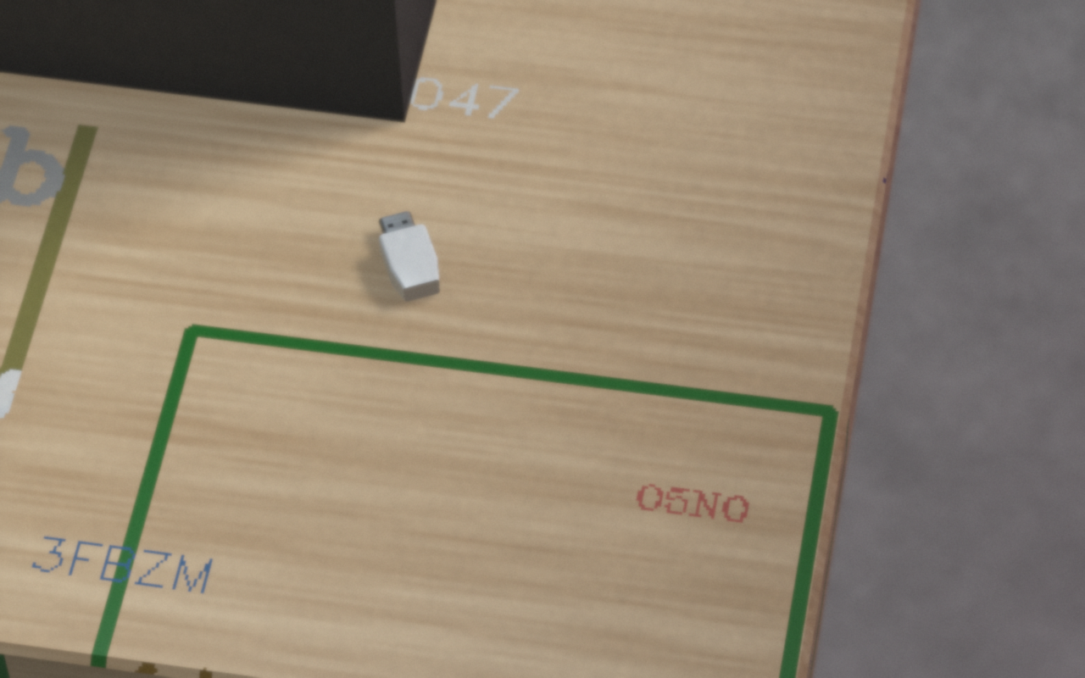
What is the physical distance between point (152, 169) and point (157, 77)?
0.03 metres

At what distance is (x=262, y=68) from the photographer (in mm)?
995

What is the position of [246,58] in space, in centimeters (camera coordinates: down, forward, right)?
(-7.0, 99.3, -7.4)

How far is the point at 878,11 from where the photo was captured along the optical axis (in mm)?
1020

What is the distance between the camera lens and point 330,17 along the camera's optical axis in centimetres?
97.4

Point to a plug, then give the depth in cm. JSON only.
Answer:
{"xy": [408, 257], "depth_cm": 96.6}

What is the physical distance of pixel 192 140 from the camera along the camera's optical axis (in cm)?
100.0

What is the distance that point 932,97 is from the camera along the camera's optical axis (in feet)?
6.64

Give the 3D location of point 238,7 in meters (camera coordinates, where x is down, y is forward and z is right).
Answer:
(-0.081, 0.977, -0.075)

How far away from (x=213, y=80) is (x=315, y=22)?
0.04 metres

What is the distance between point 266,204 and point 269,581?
0.367 feet

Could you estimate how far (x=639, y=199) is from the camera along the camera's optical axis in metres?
0.98

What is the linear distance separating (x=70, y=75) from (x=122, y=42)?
22 millimetres

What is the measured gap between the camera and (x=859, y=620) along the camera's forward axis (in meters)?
1.84

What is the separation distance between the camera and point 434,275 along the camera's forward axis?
3.162 feet
